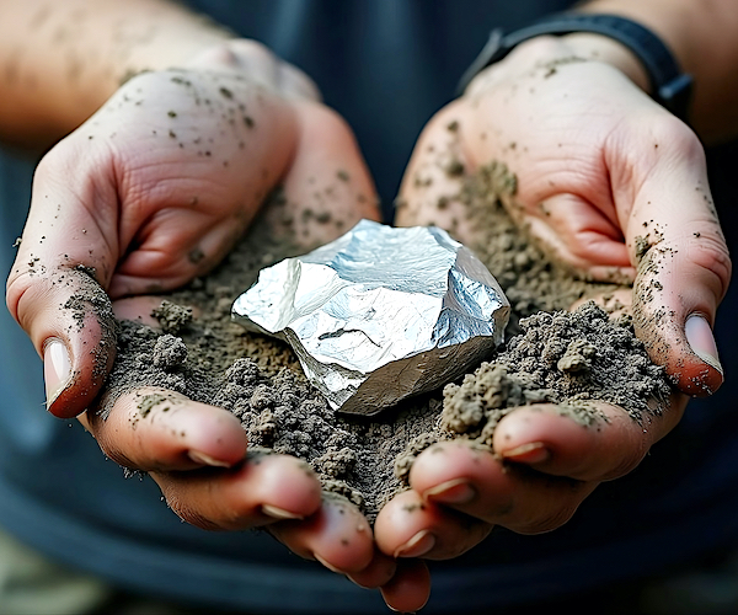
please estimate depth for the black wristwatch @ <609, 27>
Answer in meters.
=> Roughly 0.342 meters.
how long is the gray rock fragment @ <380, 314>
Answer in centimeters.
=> About 6.6 centimeters.
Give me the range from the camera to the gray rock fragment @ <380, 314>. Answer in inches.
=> Approximately 10.2 inches.
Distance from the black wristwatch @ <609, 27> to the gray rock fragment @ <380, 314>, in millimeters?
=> Approximately 142 millimeters.
